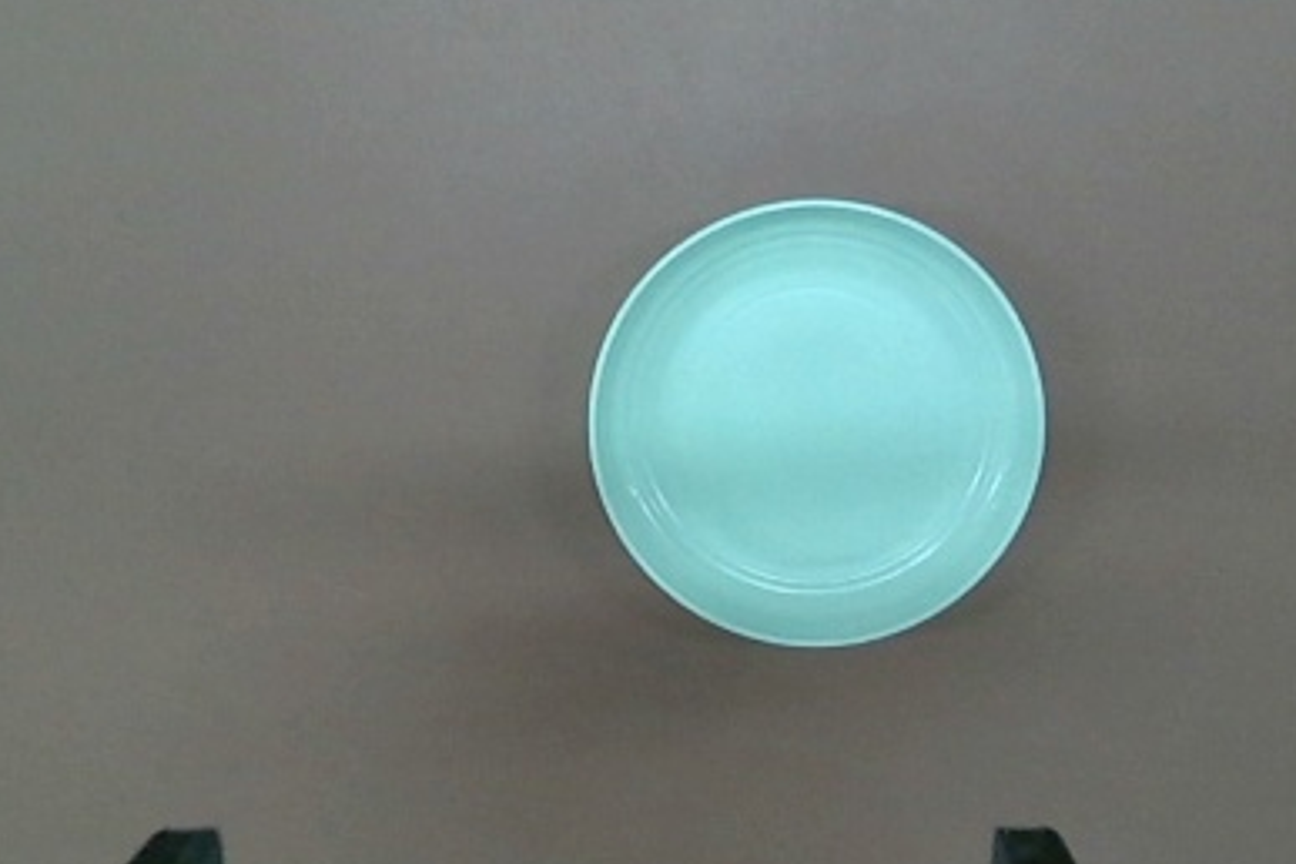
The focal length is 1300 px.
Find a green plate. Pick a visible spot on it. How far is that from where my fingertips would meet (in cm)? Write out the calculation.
Where the fingertips would meet: pixel (612, 856), depth ≈ 16.4 cm
Green plate: pixel (822, 410), depth ≈ 58.3 cm
Forward = object depth - fingertip depth = 58.3 - 16.4 = 41.9 cm
Right of the fingertips ≈ 6.8 cm
Down from the fingertips ≈ -4.3 cm
Straight-line distance = √(forward² + right² + down²) = √(41.9² + 6.8² + (-4.3)²) = 42.7 cm
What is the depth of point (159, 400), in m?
0.60
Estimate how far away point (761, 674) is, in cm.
60.5
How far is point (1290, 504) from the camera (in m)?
0.58
